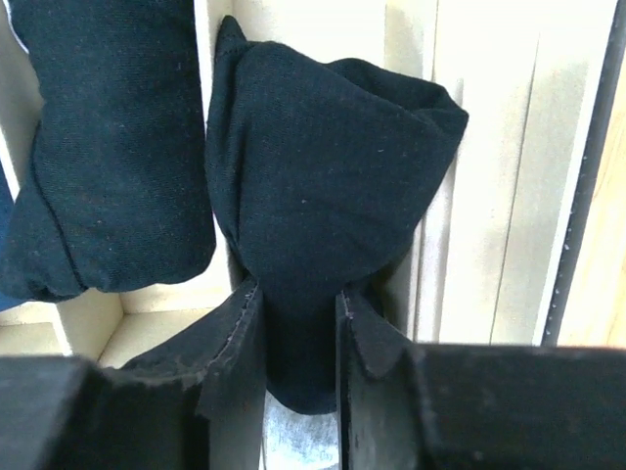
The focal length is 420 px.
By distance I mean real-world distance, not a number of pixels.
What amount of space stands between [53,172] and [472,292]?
135 mm

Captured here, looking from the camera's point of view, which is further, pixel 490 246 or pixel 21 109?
pixel 490 246

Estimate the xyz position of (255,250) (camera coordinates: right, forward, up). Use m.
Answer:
(-0.015, 0.113, -0.004)

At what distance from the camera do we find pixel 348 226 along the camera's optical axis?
11.3 centimetres

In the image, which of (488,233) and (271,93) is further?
(488,233)

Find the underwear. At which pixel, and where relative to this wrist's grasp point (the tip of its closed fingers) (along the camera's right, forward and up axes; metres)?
(330, 187), offset (0.008, -0.042, 0.029)

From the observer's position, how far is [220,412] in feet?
0.24

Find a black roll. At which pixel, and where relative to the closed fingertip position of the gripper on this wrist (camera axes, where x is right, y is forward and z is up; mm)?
[110,148], offset (-48, -42, 39)

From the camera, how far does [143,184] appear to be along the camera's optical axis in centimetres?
11.2

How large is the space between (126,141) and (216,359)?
64mm

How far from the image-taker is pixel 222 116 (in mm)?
106

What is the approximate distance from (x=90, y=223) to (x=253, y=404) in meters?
0.06

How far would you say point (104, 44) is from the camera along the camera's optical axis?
0.10 meters

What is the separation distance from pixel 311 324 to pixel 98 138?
3.01 inches

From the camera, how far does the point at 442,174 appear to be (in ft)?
0.37

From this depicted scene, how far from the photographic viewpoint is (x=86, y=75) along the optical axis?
103 millimetres

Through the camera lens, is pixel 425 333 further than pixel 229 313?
Yes

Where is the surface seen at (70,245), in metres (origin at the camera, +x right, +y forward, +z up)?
(-0.065, 0.113, -0.003)

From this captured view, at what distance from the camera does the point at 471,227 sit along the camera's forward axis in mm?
138
